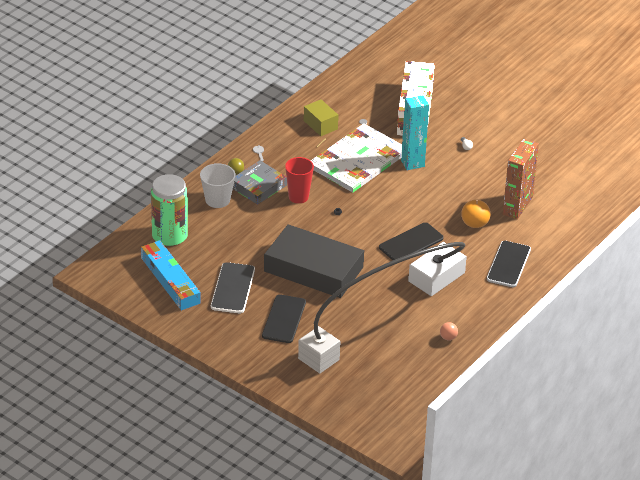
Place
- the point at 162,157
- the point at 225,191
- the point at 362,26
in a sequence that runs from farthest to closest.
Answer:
the point at 362,26 > the point at 162,157 > the point at 225,191

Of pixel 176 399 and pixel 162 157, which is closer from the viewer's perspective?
pixel 176 399

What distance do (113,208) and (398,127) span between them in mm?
1472

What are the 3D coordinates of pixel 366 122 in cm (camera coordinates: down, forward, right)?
(-28.7, 577.7, 11.4)

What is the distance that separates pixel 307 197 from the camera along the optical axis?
5542 mm

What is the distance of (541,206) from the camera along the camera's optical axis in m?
5.56

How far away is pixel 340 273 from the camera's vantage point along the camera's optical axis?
17.321ft

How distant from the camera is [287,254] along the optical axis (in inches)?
209.58

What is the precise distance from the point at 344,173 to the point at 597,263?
0.79m

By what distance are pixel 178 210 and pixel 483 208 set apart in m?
0.71

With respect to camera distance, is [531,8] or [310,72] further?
[310,72]

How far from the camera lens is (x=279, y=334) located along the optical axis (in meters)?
5.19

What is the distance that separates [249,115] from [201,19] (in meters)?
0.53

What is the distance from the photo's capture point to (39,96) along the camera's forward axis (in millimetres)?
7349

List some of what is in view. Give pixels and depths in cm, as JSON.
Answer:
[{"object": "book", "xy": [357, 157], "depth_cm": 565.2}, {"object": "jar", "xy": [169, 210], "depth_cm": 533.8}]

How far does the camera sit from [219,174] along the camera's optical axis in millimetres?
5535

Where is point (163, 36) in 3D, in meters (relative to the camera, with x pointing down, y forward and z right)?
(-0.655, 7.604, -0.504)

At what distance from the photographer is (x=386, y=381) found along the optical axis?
5.10m
